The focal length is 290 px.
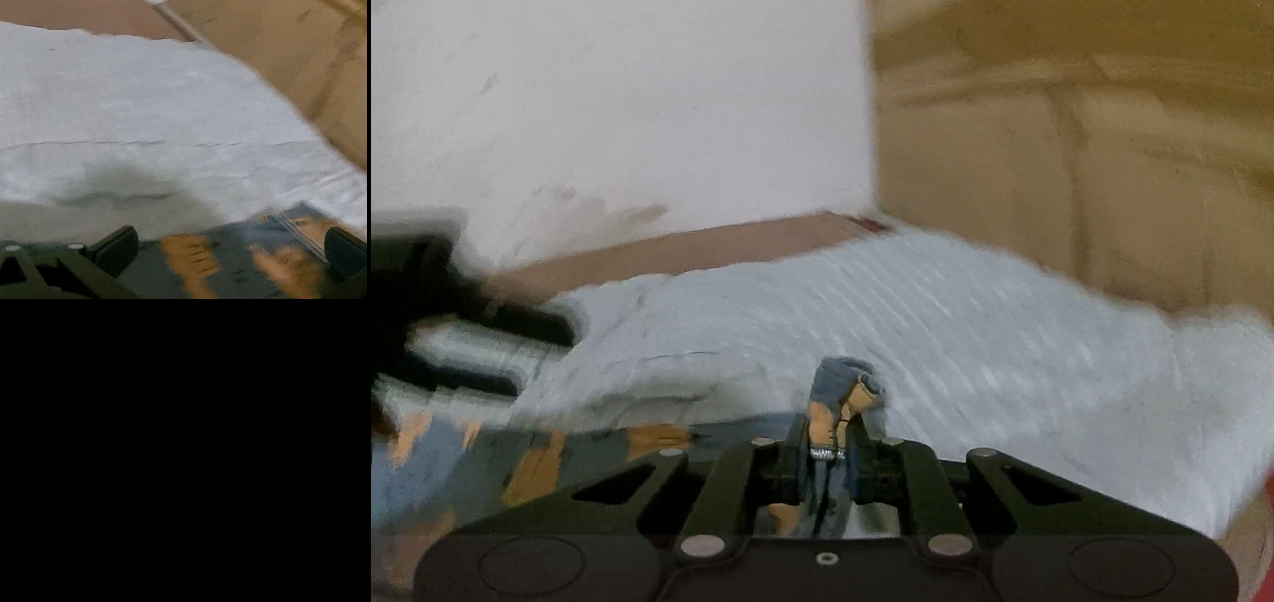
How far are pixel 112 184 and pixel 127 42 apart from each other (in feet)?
1.235

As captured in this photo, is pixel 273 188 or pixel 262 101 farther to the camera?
pixel 262 101

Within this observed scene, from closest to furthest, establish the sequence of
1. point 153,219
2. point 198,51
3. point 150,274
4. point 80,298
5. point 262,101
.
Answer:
point 80,298 → point 150,274 → point 153,219 → point 262,101 → point 198,51

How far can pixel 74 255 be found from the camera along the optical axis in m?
0.092

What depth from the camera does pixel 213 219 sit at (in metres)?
0.286

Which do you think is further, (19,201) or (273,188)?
(273,188)

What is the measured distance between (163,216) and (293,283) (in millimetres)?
133

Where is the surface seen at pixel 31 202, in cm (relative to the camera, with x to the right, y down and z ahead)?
(-12.9, 4.2, 21.8)

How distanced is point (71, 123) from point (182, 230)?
164mm

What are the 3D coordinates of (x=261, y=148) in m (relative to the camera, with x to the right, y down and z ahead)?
(0.120, -0.002, 0.441)

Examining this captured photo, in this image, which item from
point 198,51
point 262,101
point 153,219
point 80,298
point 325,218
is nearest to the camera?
point 80,298

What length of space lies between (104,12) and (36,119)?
682 millimetres

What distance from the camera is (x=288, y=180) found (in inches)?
15.69

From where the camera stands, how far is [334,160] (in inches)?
19.73

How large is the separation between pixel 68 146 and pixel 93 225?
92 mm

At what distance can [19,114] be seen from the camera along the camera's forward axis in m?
0.277

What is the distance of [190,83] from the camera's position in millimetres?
499

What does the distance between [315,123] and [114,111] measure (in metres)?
0.603

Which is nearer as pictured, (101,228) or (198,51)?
(101,228)

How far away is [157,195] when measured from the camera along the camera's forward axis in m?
0.284

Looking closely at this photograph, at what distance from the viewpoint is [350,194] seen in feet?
1.386

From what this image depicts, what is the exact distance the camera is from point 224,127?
0.442 m

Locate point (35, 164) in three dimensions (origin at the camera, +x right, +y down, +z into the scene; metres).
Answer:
(-0.138, 0.013, 0.246)
